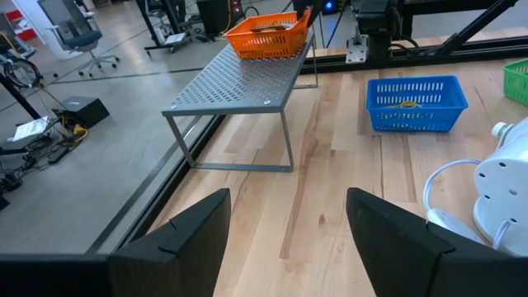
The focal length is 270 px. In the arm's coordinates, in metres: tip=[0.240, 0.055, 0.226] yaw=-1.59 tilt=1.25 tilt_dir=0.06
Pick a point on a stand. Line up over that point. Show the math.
Stand: pixel (238, 91)
Going straight down, the gripper lands: below the picture
Error right in the picture ≈ -0.084 m
Error up in the picture ≈ 0.342 m
Picture right, in the arm's axes = (cos(yaw), sin(yaw)) = (cos(-1.59), sin(-1.59)) = (-0.019, -1.000)
Picture up, in the arm's axes = (-sin(yaw), cos(yaw)) = (1.000, -0.019)
Move = error right × picture right + error up × picture up = -0.084 × (-0.019, -1.000) + 0.342 × (1.000, -0.019) = (0.344, 0.078) m
New position = tip + move = (0.240, 0.055) + (0.344, 0.078) = (0.584, 0.133) m
Length of the move = √(0.344² + 0.078²) = 0.353 m
Lined up to begin with (within 0.02 m)? 0.353 ≥ 0.02, so no
